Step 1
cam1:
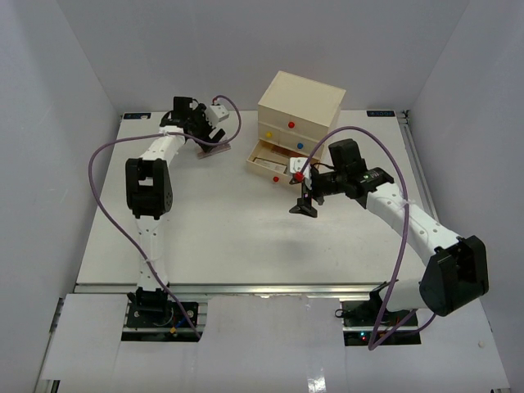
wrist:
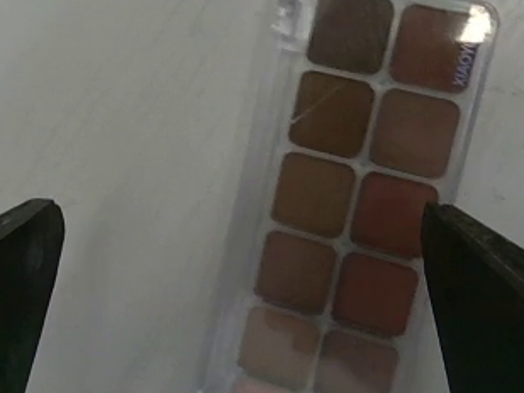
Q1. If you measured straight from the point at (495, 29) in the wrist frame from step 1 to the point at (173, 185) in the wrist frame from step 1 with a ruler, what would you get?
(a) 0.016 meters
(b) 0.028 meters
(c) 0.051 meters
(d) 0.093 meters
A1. (d) 0.093 meters

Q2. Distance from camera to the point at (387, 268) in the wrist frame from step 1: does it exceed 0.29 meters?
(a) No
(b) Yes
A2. (a) No

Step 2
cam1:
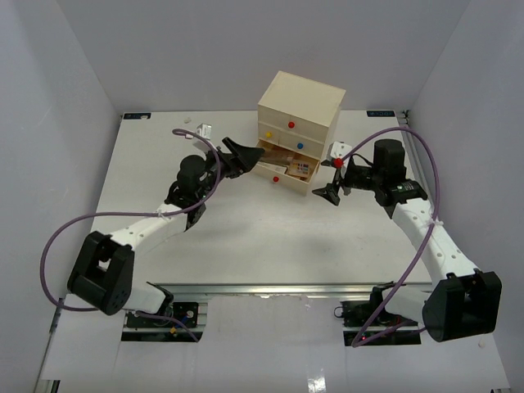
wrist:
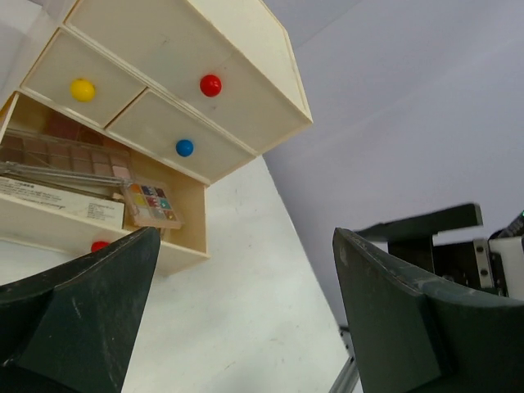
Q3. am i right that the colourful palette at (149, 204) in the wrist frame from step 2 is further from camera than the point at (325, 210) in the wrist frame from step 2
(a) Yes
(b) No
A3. (b) No

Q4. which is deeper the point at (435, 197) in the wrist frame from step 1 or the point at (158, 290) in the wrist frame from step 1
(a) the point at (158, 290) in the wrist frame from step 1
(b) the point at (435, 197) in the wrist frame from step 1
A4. (a) the point at (158, 290) in the wrist frame from step 1

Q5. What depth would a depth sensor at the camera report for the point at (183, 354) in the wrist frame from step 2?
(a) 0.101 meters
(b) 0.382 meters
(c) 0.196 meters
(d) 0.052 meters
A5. (b) 0.382 meters

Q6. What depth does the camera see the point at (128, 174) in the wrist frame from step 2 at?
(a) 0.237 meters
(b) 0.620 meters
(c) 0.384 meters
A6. (c) 0.384 meters

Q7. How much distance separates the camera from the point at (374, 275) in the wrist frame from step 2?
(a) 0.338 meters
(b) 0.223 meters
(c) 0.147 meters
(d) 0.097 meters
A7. (d) 0.097 meters

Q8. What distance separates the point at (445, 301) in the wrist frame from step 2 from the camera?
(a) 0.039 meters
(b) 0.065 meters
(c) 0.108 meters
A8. (b) 0.065 meters

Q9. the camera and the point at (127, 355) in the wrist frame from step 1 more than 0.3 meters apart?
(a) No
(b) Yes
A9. (a) No

